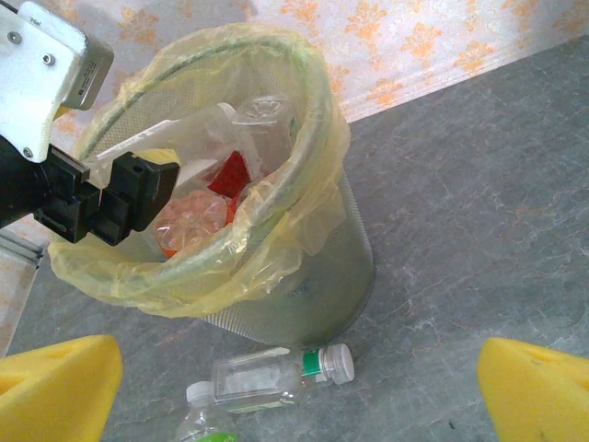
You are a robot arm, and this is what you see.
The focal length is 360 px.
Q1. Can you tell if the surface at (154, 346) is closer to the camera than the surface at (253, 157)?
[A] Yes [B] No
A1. [B] No

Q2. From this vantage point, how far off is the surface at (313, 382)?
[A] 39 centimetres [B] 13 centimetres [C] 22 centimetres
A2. [A] 39 centimetres

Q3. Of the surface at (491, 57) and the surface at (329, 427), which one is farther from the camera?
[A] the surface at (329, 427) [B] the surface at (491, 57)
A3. [B] the surface at (491, 57)

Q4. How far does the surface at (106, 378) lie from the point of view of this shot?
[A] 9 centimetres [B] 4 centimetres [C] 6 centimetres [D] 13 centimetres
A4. [A] 9 centimetres

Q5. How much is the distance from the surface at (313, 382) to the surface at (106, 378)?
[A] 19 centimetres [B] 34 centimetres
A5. [B] 34 centimetres

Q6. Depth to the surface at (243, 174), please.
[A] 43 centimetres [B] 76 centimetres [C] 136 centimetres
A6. [A] 43 centimetres

